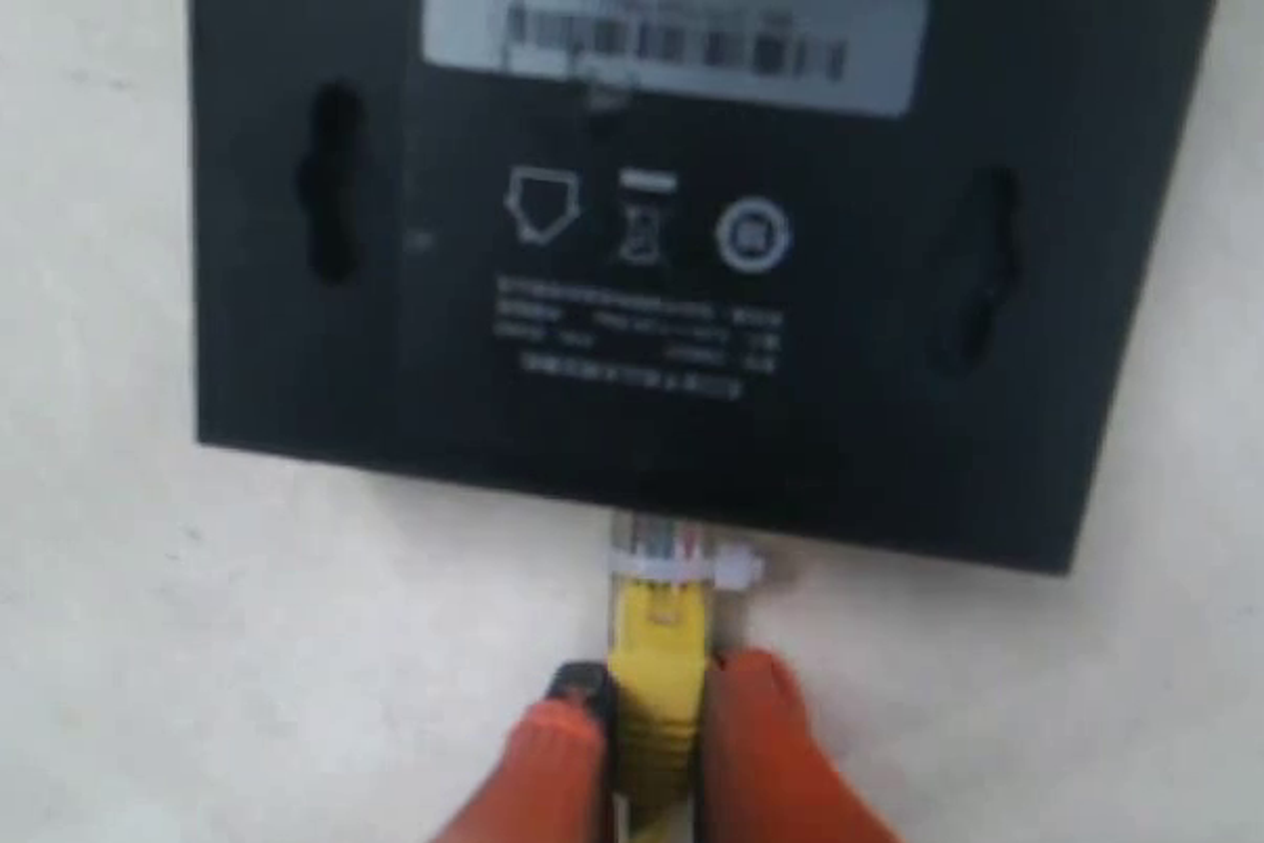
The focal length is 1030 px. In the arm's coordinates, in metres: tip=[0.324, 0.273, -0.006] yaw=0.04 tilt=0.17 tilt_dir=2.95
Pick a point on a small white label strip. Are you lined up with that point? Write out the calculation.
Small white label strip: at (793, 53)
Spot straight below the gripper: (663, 735)
Gap right in the image ≈ 0.011 m
Gap up in the image ≈ 0.074 m
Image right, in the arm's axes = (cos(yaw), sin(yaw)) = (cos(0.04), sin(0.04)) = (0.999, 0.040)
Image up, in the arm's axes = (-sin(yaw), cos(yaw)) = (-0.040, 0.999)
Move = gap right * image right + gap up * image up = 0.011 * (0.999, 0.040) + 0.074 * (-0.040, 0.999) = (0.008, 0.074) m
Target = tip + move = (0.324, 0.273) + (0.008, 0.074) = (0.332, 0.347) m
Distance to move = sqrt(0.008^2 + 0.074^2) = 0.074 m
Lined up (within 0.02 m)? 0.074 >= 0.02, so no
